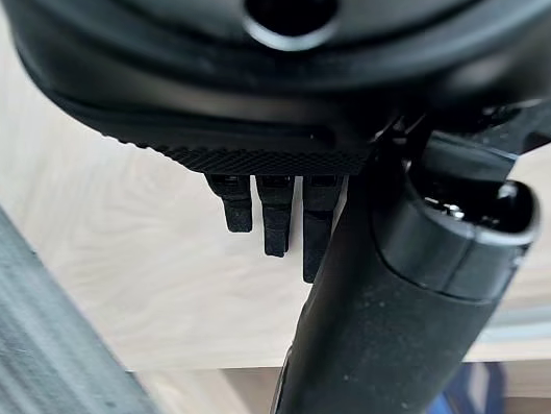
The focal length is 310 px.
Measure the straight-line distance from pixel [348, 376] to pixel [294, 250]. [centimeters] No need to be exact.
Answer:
12 centimeters.
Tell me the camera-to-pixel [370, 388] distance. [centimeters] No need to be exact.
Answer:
6 centimeters.
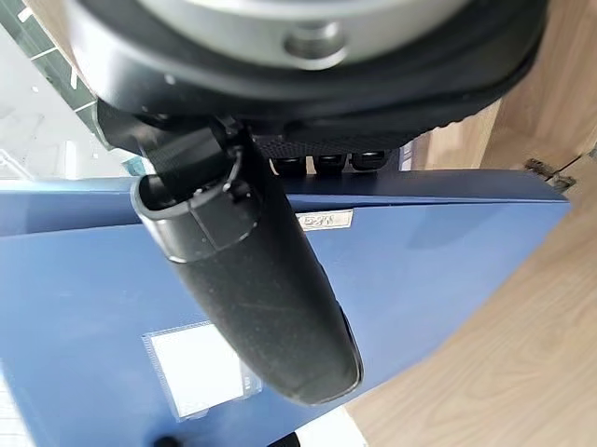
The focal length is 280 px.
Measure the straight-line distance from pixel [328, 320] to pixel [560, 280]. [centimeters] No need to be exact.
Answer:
61 centimeters.
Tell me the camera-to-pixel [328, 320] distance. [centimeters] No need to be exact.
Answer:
8 centimeters.
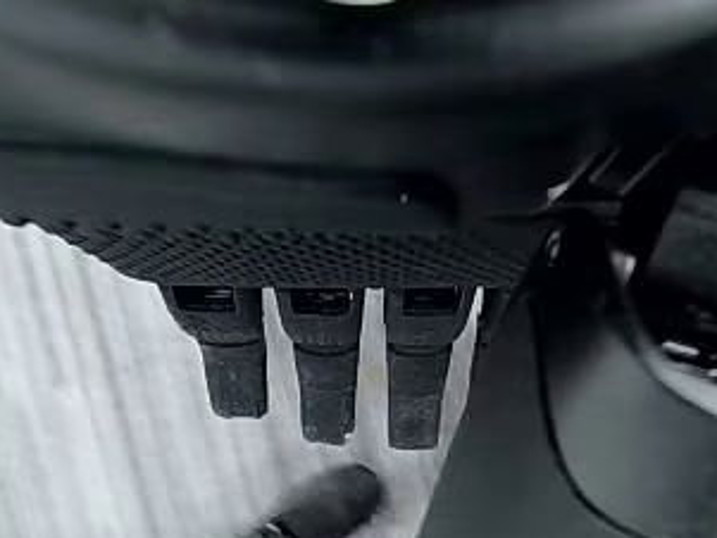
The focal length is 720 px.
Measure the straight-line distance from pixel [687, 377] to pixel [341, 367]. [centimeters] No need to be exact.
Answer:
12 centimeters.
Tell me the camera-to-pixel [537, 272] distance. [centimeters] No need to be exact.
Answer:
6 centimeters.
